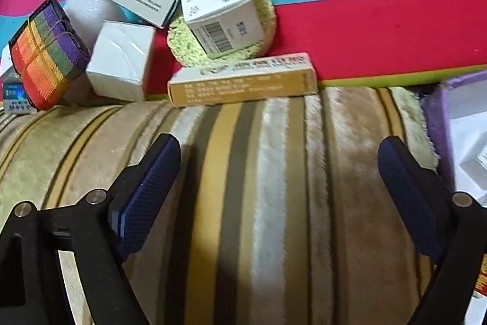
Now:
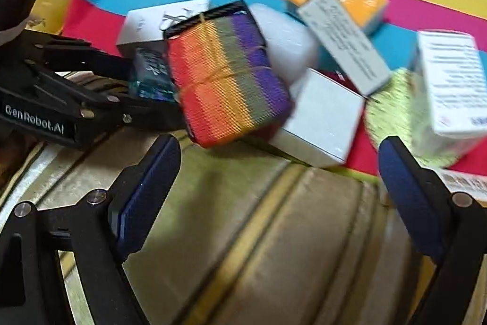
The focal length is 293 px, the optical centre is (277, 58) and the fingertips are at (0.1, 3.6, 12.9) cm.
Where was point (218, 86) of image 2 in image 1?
[38, 60]
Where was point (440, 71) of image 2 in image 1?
out of view
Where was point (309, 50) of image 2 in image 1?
[105, 10]
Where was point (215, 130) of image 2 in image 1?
[43, 92]
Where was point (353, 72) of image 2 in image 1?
[141, 11]
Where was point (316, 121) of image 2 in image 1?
[113, 57]
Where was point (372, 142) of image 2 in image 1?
[176, 61]
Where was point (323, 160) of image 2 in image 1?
[130, 89]
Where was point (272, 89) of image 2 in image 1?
[68, 45]
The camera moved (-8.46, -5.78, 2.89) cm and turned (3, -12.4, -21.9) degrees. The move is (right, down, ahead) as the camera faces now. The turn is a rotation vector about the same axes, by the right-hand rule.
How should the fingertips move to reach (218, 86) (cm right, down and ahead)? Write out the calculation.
Same point in image 1: (38, 60)
Lens distortion: too large to triangulate
Estimated depth ≈ 14.8 cm
Right of the camera = (x − centre x) × depth / focal length = (218 − 277) × 14.8 / 293 = -3.0 cm
Down from the camera = (y − centre y) × depth / focal length = (86 − 58) × 14.8 / 293 = 1.4 cm
From the fingertips = (right, down, depth) − fingertips = (-3.0, 1.4, 14.8) − (0.1, 3.6, 12.9) = (-3.1, -2.2, 1.9) cm
Between the fingers? no
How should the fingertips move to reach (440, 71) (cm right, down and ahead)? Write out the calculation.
Same point in image 1: out of view, so can't triangulate
Estimated depth ≈ 14.4 cm
Right of the camera ≈ 9.1 cm
Down from the camera ≈ 0.7 cm
From the fingertips = (right, down, depth) − fingertips = (9.1, 0.7, 14.4) − (0.1, 3.6, 12.9) = (9.0, -2.9, 1.5) cm
Between the fingers? no
